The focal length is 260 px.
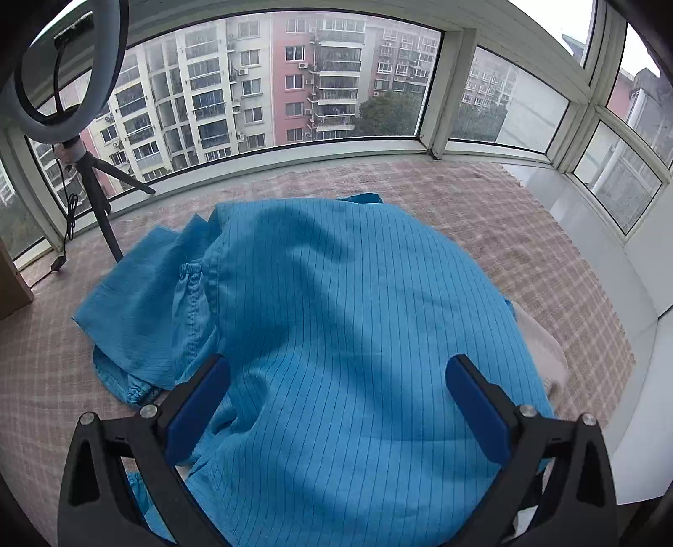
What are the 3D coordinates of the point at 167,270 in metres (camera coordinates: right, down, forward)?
(-0.216, -0.012, 0.279)

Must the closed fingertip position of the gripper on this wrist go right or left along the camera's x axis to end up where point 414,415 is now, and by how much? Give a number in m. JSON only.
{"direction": "right", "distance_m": 0.035}

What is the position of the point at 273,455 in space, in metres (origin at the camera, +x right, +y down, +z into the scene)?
(-0.030, 0.082, 0.099)

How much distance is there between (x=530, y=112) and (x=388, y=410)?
92.2 centimetres

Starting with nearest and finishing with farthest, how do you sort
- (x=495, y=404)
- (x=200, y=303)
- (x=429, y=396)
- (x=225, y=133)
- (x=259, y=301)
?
(x=495, y=404) → (x=429, y=396) → (x=259, y=301) → (x=200, y=303) → (x=225, y=133)

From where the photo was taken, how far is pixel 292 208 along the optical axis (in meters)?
0.168

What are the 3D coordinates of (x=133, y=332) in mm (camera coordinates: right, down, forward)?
(-241, 63, 233)

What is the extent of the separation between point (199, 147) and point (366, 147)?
1.086 feet

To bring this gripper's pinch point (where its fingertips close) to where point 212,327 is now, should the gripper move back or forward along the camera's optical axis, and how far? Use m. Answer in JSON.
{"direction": "forward", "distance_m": 0.130}

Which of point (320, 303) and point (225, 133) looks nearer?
point (320, 303)

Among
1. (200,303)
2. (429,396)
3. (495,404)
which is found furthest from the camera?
(200,303)

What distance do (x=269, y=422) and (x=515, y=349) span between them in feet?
0.440

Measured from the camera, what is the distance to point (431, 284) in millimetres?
147

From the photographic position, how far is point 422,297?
14.2 cm

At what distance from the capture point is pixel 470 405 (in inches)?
3.22

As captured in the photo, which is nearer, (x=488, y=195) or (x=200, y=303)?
(x=200, y=303)

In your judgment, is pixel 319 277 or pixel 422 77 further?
pixel 422 77

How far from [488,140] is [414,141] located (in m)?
0.275

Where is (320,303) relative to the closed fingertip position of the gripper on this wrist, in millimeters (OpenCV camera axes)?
(-10, -23, 18)

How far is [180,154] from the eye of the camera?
37.5 cm

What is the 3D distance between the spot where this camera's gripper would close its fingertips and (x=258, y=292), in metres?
0.059

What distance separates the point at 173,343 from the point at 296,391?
20.0 centimetres

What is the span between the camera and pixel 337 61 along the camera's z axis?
13.35 inches

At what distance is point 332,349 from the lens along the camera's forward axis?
0.136 meters

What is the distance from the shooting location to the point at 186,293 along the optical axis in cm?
27.4

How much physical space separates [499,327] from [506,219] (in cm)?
39.8

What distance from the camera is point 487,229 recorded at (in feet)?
1.268
